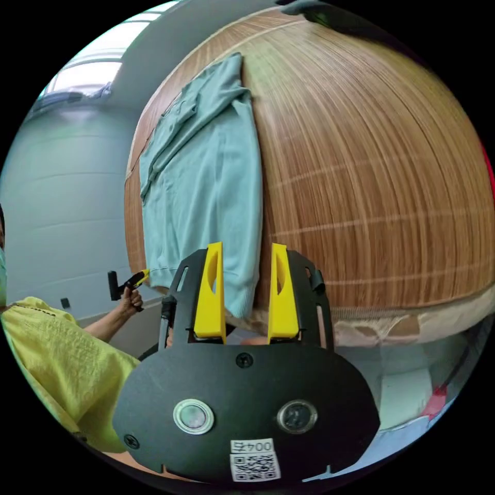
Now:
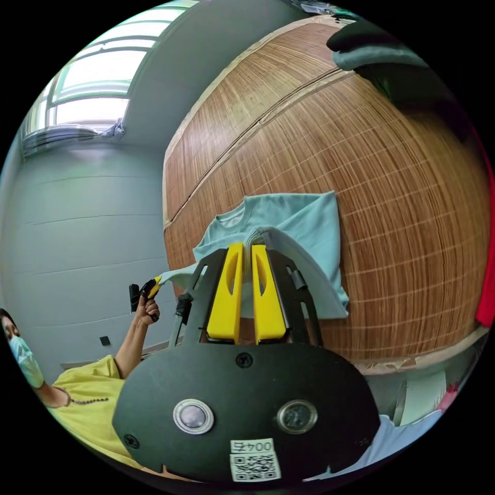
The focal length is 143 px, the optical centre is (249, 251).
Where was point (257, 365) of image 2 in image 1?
on the gripper
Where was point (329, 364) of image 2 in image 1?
on the gripper
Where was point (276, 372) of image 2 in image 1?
on the gripper
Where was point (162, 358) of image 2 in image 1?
on the gripper
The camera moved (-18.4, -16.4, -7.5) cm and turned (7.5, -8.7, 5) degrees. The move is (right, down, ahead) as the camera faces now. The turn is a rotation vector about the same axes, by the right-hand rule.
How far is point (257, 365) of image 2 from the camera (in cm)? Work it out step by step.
Match in image 1: it moves with the camera, so can't triangulate
Depth by eye ≈ 4.3 cm
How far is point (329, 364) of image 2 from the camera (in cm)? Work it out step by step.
Match in image 1: it moves with the camera, so can't triangulate
Depth by eye ≈ 4.1 cm
